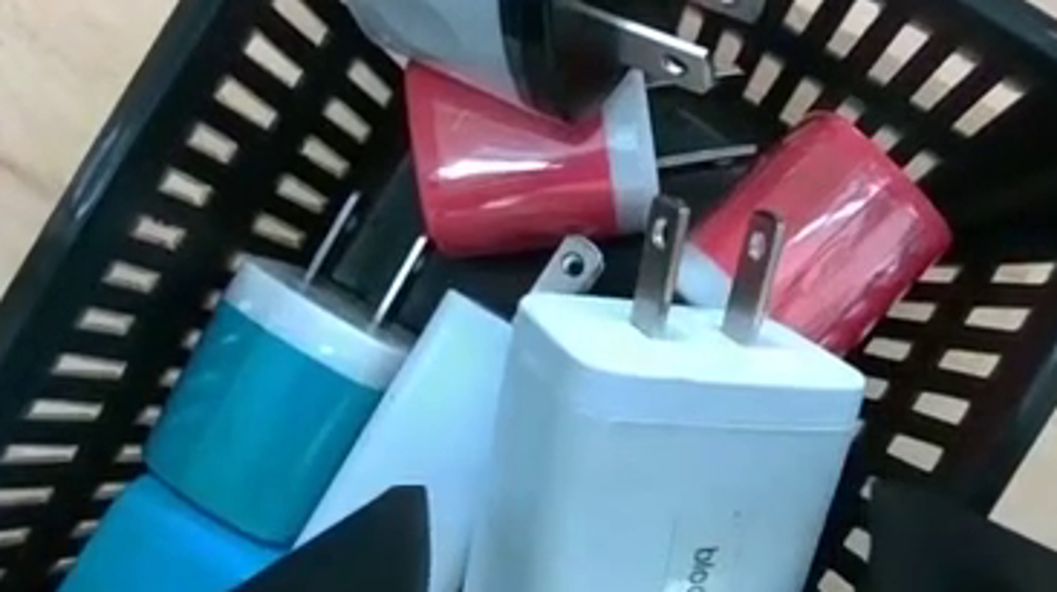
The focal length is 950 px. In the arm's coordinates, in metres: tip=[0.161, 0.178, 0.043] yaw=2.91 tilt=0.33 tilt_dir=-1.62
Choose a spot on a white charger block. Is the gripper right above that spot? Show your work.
White charger block: pixel (674, 434)
Where the gripper would land: (673, 536)
Error right in the picture ≈ 0.000 m
Error up in the picture ≈ 0.012 m
Picture right, in the arm's axes = (cos(yaw), sin(yaw)) = (cos(2.91), sin(2.91)) = (-0.973, 0.230)
Picture up, in the arm's axes = (-sin(yaw), cos(yaw)) = (-0.230, -0.973)
Move = error right × picture right + error up × picture up = 0.000 × (-0.973, 0.230) + 0.012 × (-0.230, -0.973) = (-0.003, -0.012) m
New position = tip + move = (0.161, 0.178) + (-0.003, -0.012) = (0.158, 0.166) m
Length of the move = √((-0.003)² + (-0.012)²) = 0.012 m
Lined up (within 0.02 m)? 0.012 < 0.02, so yes
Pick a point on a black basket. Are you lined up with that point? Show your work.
Black basket: pixel (1044, 140)
Where the gripper would land: (673, 536)
Error right in the picture ≈ 0.047 m
Error up in the picture ≈ 0.048 m
Picture right, in the arm's axes = (cos(yaw), sin(yaw)) = (cos(2.91), sin(2.91)) = (-0.973, 0.230)
Picture up, in the arm's axes = (-sin(yaw), cos(yaw)) = (-0.230, -0.973)
Move = error right × picture right + error up × picture up = 0.047 × (-0.973, 0.230) + 0.048 × (-0.230, -0.973) = (-0.057, -0.036) m
New position = tip + move = (0.161, 0.178) + (-0.057, -0.036) = (0.104, 0.142) m
Length of the move = √((-0.057)² + (-0.036)²) = 0.067 m
Lined up (within 0.02 m)? 0.067 ≥ 0.02, so no
